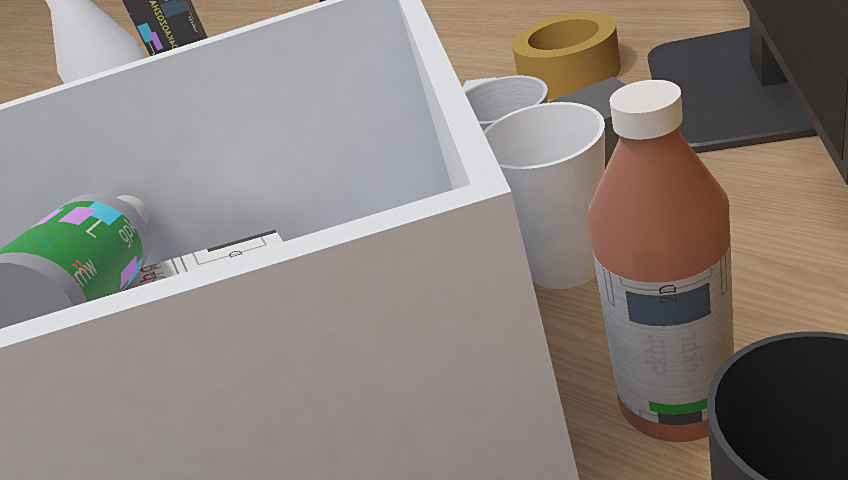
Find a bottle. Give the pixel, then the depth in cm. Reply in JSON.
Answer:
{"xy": [73, 256], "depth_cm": 39.5}

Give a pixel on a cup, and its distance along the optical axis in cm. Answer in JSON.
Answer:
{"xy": [552, 185], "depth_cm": 46.9}

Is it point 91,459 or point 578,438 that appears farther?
point 578,438

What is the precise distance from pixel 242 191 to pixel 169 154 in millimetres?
59

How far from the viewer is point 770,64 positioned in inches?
25.66

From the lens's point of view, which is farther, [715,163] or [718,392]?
[715,163]

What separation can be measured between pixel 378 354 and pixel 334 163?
0.296 meters

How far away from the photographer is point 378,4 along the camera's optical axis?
1.622ft

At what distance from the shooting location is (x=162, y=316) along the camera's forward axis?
0.259 m

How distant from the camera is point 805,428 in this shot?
0.339 m

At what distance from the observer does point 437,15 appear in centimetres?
108.8

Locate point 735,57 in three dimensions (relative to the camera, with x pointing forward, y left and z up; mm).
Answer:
(722, -308, 180)

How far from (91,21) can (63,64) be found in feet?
0.153

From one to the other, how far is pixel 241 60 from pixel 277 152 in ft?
0.241

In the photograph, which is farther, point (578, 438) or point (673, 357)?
point (578, 438)

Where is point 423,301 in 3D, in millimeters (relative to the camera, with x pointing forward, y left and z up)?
(271, 0, -23)

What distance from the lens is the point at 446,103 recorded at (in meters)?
0.319

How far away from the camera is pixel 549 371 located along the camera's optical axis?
30.1 cm

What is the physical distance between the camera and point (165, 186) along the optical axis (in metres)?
0.547
